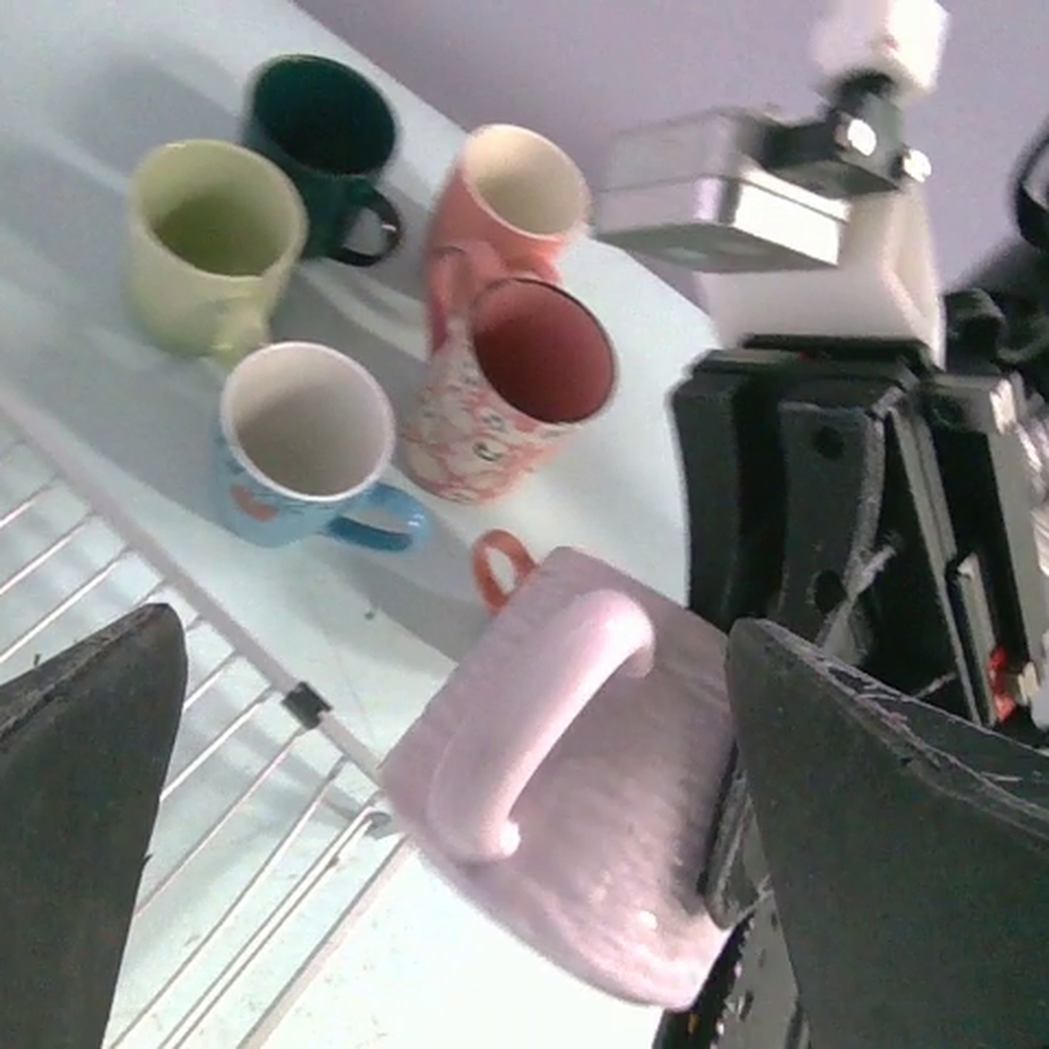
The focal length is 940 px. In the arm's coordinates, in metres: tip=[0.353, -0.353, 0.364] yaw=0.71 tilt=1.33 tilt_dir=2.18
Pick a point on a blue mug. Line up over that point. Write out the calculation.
Blue mug: at (304, 409)
Spot straight below the gripper: (184, 851)
Gap right in the image ≈ 0.028 m
Gap up in the image ≈ 0.214 m
Image right, in the arm's axes = (cos(yaw), sin(yaw)) = (cos(0.71), sin(0.71)) = (0.758, 0.652)
Image up, in the arm's axes = (-sin(yaw), cos(yaw)) = (-0.652, 0.758)
Move = gap right × image right + gap up × image up = 0.028 × (0.758, 0.652) + 0.214 × (-0.652, 0.758) = (-0.118, 0.180) m
Target = tip + move = (0.353, -0.353) + (-0.118, 0.180) = (0.235, -0.173) m
Length of the move = √((-0.118)² + 0.180²) = 0.215 m
Lined up to begin with (within 0.02 m)? 0.215 ≥ 0.02, so no
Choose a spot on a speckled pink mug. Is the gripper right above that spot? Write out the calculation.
Speckled pink mug: at (486, 453)
Spot straight below the gripper: (184, 851)
Gap right in the image ≈ 0.127 m
Gap up in the image ≈ 0.203 m
Image right, in the arm's axes = (cos(yaw), sin(yaw)) = (cos(0.71), sin(0.71)) = (0.758, 0.652)
Image up, in the arm's axes = (-sin(yaw), cos(yaw)) = (-0.652, 0.758)
Move = gap right × image right + gap up × image up = 0.127 × (0.758, 0.652) + 0.203 × (-0.652, 0.758) = (-0.036, 0.237) m
Target = tip + move = (0.353, -0.353) + (-0.036, 0.237) = (0.317, -0.116) m
Length of the move = √((-0.036)² + 0.237²) = 0.240 m
Lined up (within 0.02 m)? 0.240 ≥ 0.02, so no
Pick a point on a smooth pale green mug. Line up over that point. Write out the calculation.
Smooth pale green mug: at (215, 202)
Spot straight below the gripper: (184, 851)
Gap right in the image ≈ -0.031 m (measured parallel to the ground, though from here the point appears right of the landing spot)
Gap up in the image ≈ 0.331 m
Image right, in the arm's axes = (cos(yaw), sin(yaw)) = (cos(0.71), sin(0.71)) = (0.758, 0.652)
Image up, in the arm's axes = (-sin(yaw), cos(yaw)) = (-0.652, 0.758)
Move = gap right × image right + gap up × image up = -0.031 × (0.758, 0.652) + 0.331 × (-0.652, 0.758) = (-0.239, 0.231) m
Target = tip + move = (0.353, -0.353) + (-0.239, 0.231) = (0.114, -0.122) m
Length of the move = √((-0.239)² + 0.231²) = 0.332 m
Lined up to begin with (within 0.02 m)? 0.332 ≥ 0.02, so no
